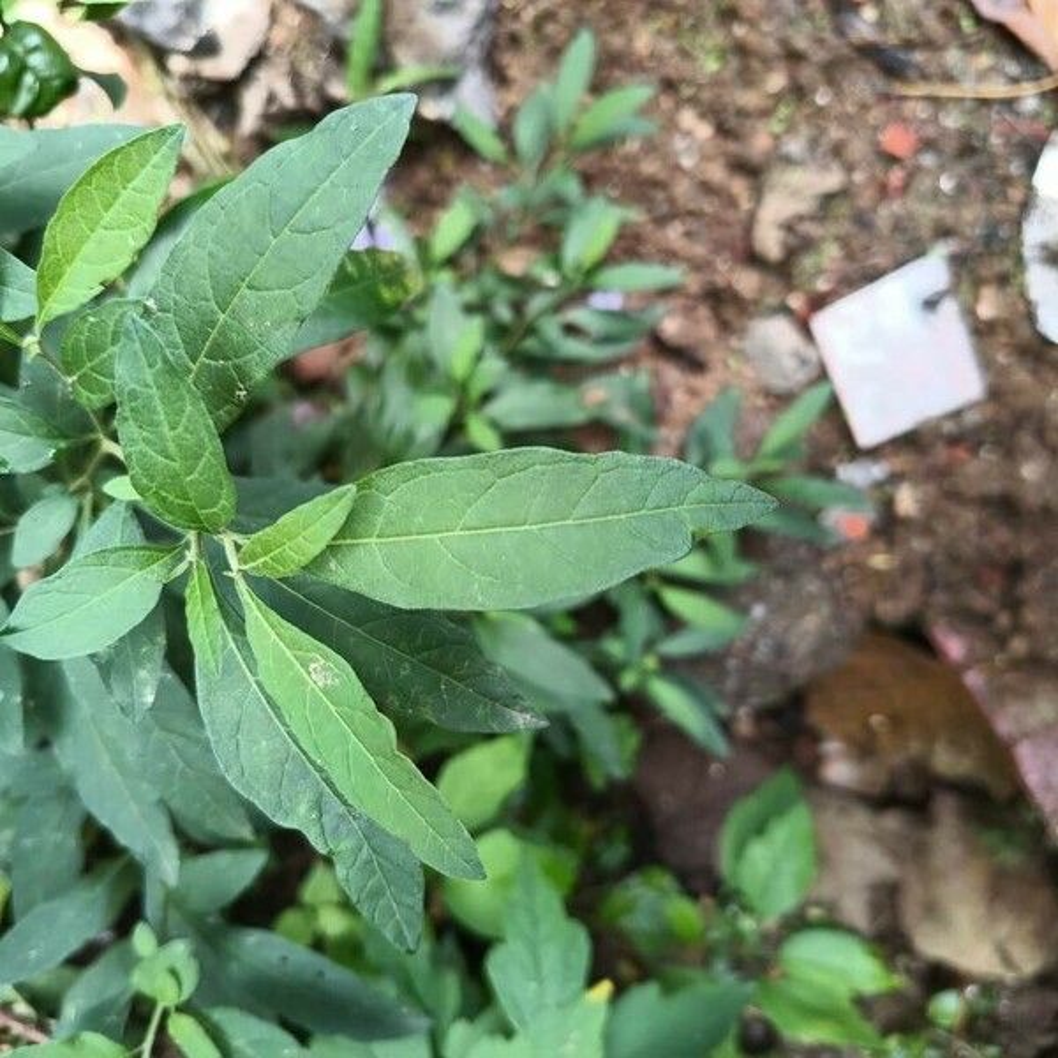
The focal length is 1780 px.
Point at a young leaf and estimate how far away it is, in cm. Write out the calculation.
Location: (524, 526)
Edge pixels: (309, 568), (771, 501)
Apparent size = √((771 - 309)² + (568 - 501)²) = 467 px
True size ≈ 8.6 cm
Distance = focal length × true size / apparent size = 1780 × 8.6 / 467 = 32.8 cm
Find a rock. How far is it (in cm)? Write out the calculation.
Location: (783, 630)
Edge pixels: (729, 704), (829, 573)
Apparent size = √((829 - 729)² + (704 - 573)²) = 165 px
True size ≈ 5.1 cm
Distance = focal length × true size / apparent size = 1780 × 5.1 / 165 = 55.0 cm
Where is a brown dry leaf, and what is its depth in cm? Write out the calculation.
Location: (903, 722)
Edge pixels: (810, 688), (1014, 769)
Apparent size = √((1014 - 810)² + (769 - 688)²) = 219 px
True size ≈ 7.1 cm
Distance = focal length × true size / apparent size = 1780 × 7.1 / 219 = 57.7 cm
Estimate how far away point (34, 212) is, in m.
0.385
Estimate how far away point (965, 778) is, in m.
0.564
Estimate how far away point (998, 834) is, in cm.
55.5
